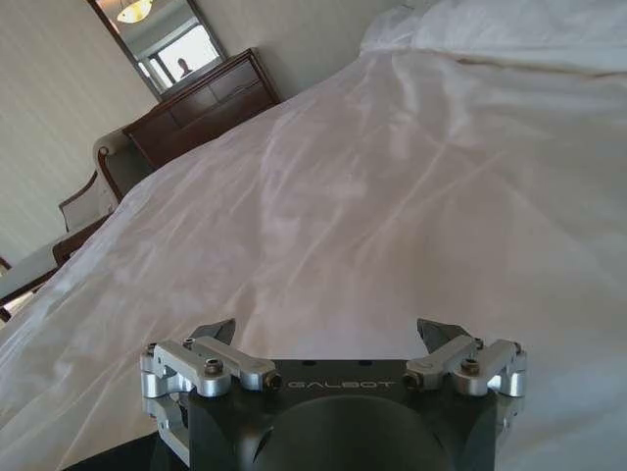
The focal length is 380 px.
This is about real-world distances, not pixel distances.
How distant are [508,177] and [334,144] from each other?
0.341 metres

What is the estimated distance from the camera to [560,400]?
163mm

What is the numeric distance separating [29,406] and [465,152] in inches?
20.24

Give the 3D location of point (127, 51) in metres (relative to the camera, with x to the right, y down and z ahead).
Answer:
(-1.448, -1.493, 3.038)

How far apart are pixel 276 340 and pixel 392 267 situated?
0.344ft

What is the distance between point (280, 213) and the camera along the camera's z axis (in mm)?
504

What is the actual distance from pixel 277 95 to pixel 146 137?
1065 mm

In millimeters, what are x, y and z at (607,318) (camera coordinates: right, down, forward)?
(136, 36, 173)

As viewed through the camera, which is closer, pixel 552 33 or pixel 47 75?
pixel 552 33

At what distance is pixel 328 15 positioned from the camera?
3.040 m

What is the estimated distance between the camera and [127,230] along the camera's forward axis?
0.850 meters

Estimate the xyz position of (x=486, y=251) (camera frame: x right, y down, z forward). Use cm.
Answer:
(11.3, 0.8, 24.3)

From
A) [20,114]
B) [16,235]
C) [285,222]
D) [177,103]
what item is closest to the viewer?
[285,222]

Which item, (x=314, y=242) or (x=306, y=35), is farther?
(x=306, y=35)

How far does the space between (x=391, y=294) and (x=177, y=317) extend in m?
0.267

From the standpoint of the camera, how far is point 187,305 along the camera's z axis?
440 millimetres

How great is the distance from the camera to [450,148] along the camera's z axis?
385 millimetres

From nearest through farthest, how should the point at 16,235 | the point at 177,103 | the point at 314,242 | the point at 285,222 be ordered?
the point at 314,242 → the point at 285,222 → the point at 177,103 → the point at 16,235

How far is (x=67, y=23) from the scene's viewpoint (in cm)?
298.1

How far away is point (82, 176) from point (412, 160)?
3858 mm

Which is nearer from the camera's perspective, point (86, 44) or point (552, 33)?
point (552, 33)

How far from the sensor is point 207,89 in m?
2.817

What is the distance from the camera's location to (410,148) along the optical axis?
0.444 m
